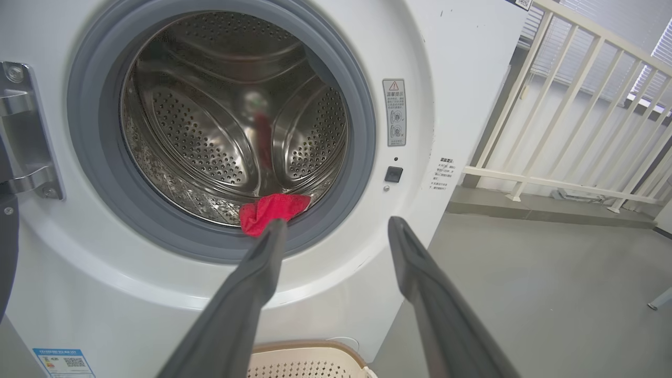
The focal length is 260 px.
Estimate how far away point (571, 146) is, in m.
1.61
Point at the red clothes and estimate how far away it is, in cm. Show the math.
Location: (273, 210)
Edge pixels: (241, 226), (300, 194)
Span in pixels = sqrt((300 - 241)^2 + (226 - 194)^2) = 67 px
Actual span: about 10.3 cm
Depth = focal length * actual span / span in pixels = 260 * 10.3 / 67 = 40.0 cm
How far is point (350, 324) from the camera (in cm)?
47.6
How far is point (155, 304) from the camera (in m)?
0.35
